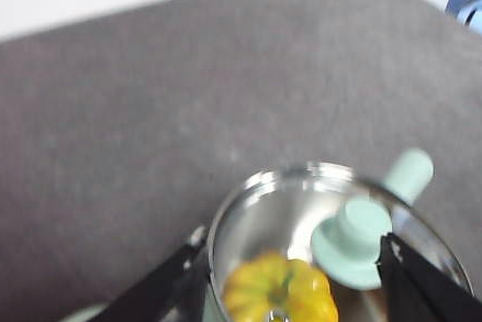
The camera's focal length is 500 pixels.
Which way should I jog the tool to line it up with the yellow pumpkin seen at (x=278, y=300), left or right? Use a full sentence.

The yellow pumpkin seen at (x=278, y=300) lies to the gripper's left.

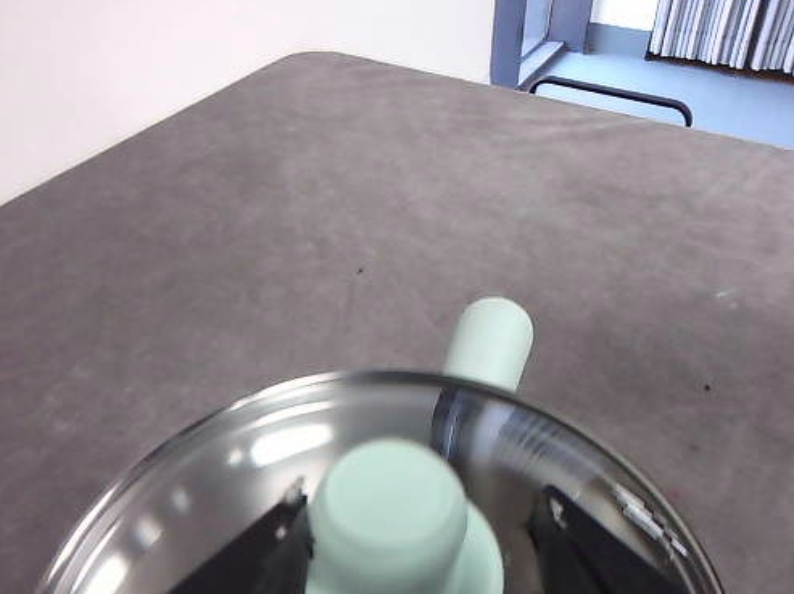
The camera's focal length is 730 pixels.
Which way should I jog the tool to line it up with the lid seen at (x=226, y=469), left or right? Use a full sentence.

The lid seen at (x=226, y=469) lies to the gripper's left.

